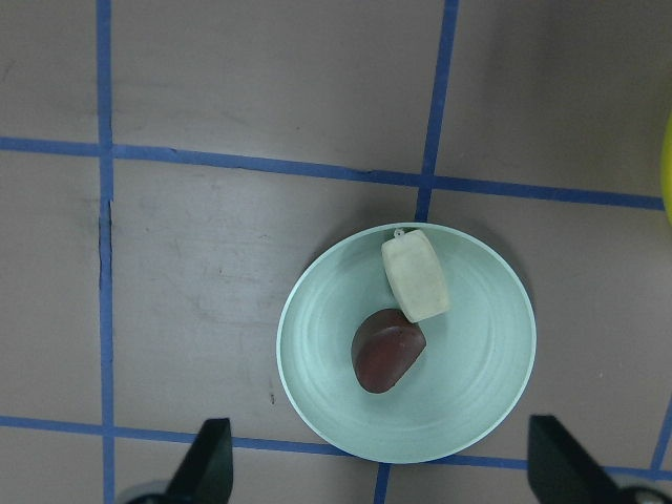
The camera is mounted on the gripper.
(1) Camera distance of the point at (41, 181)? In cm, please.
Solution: About 36.4 cm from the camera.
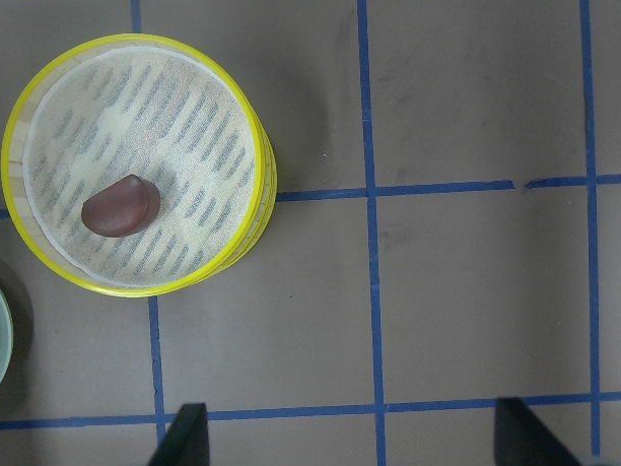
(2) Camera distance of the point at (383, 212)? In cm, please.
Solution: About 50.5 cm from the camera.
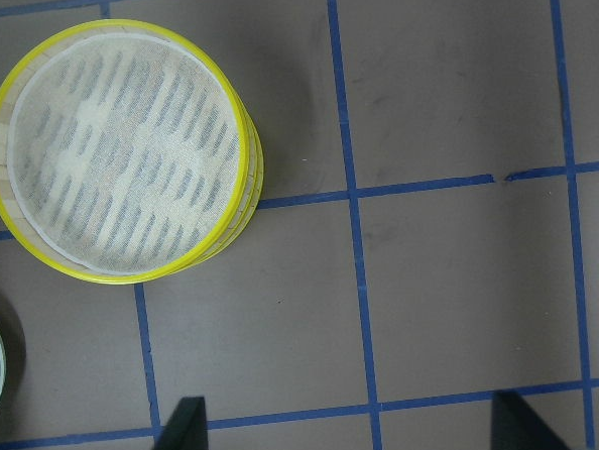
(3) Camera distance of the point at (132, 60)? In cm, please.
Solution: About 40.7 cm from the camera.
